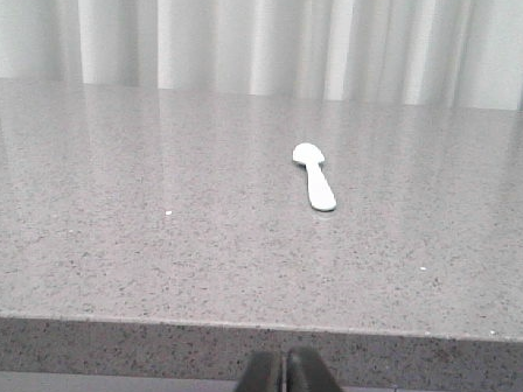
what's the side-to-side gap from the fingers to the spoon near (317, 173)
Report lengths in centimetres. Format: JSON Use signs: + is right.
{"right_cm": 4.5}
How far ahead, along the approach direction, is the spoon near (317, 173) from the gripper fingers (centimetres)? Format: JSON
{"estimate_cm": 43.8}
